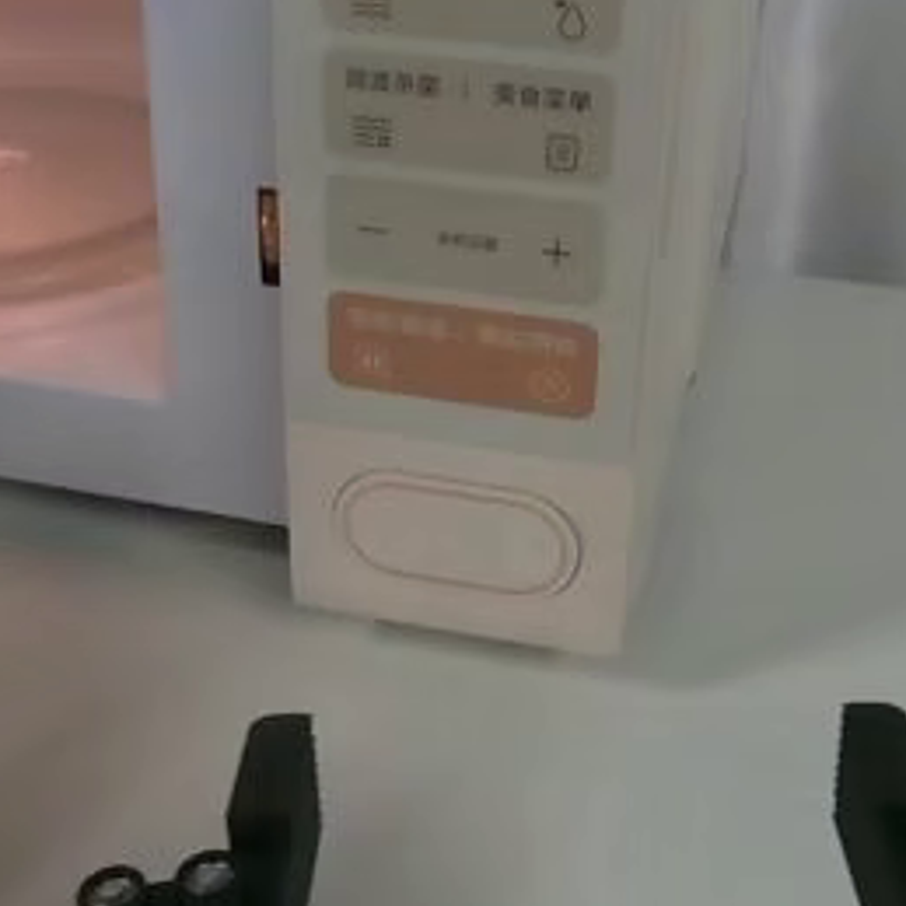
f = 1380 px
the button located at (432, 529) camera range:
315 mm.
